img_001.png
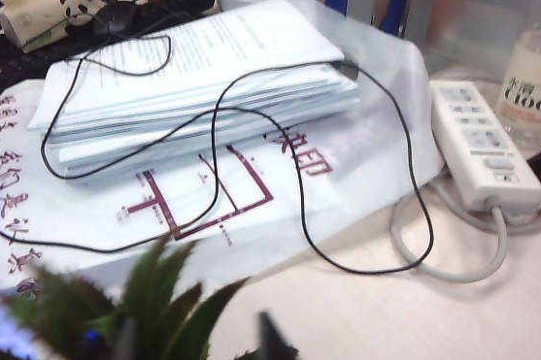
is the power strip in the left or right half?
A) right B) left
A)
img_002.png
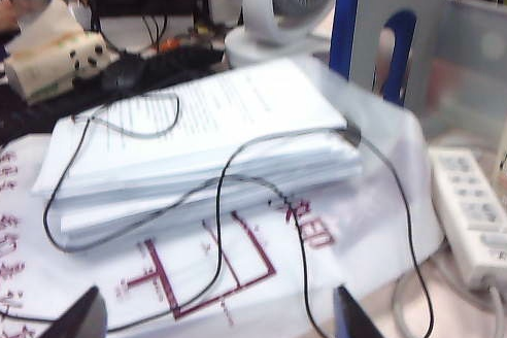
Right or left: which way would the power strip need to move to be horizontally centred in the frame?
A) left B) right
A)
